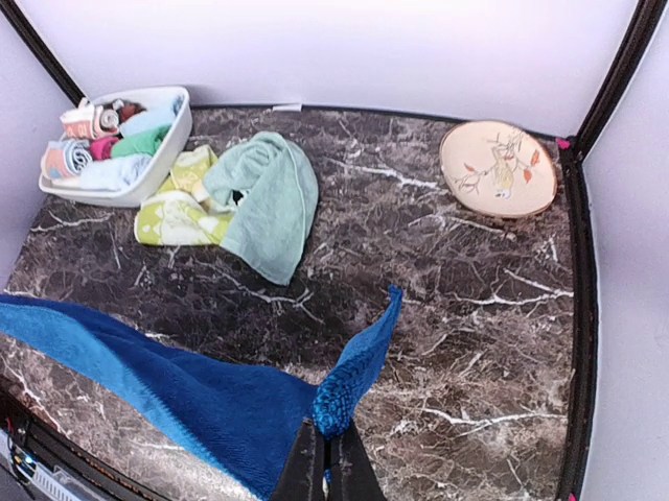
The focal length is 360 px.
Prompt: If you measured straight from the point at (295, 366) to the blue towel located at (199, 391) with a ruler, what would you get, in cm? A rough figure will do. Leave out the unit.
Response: 31

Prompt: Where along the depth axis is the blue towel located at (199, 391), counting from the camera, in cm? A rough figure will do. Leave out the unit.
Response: 15

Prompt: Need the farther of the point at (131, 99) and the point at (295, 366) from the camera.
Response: point at (131, 99)

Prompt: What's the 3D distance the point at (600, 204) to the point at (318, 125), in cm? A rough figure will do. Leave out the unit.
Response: 53

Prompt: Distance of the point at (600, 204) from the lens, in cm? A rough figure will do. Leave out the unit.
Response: 49

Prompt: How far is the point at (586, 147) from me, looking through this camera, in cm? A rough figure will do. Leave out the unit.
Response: 53

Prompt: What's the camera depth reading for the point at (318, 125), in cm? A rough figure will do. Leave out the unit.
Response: 63

